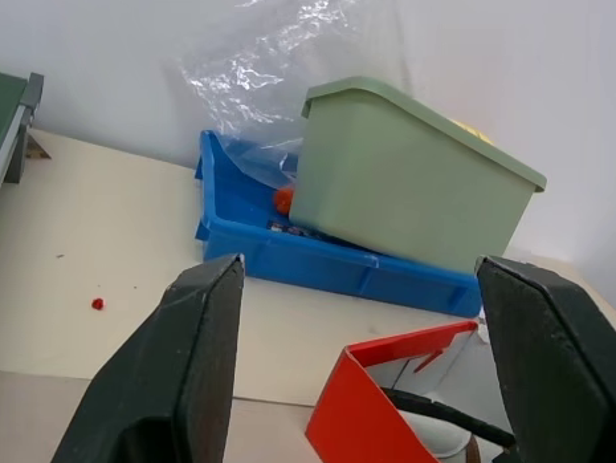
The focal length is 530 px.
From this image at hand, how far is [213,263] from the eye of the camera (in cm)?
9.3

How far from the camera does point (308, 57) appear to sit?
2.027ft

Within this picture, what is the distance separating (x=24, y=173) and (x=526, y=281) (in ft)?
1.823

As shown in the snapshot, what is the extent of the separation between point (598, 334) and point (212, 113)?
0.577m

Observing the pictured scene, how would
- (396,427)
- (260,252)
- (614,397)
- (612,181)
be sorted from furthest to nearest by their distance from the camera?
(612,181) > (260,252) > (396,427) > (614,397)

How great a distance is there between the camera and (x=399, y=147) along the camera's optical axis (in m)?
0.506

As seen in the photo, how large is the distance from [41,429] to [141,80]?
0.427 meters

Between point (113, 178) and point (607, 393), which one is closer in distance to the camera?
point (607, 393)

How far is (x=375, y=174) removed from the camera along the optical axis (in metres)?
0.503

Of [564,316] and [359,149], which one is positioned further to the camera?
[359,149]

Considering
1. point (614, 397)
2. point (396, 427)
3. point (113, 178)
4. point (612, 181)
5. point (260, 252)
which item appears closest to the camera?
point (614, 397)

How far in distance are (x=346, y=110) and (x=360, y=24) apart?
0.186 meters

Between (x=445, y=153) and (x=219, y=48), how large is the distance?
0.283m

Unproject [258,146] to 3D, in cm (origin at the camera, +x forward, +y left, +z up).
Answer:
(61.9, 5.7, 9.9)

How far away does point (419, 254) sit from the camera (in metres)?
0.537

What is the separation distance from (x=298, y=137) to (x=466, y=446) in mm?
388

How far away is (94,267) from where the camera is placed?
0.448m

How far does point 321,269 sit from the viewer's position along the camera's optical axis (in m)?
0.514

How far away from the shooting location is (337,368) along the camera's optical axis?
1.115ft

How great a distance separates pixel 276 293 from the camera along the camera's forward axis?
1.659ft

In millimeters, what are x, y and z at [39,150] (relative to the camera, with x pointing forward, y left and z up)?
(568, 291, 87)

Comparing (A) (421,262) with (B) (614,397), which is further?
(A) (421,262)

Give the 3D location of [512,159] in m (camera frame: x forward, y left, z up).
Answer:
(0.561, -0.221, 0.077)
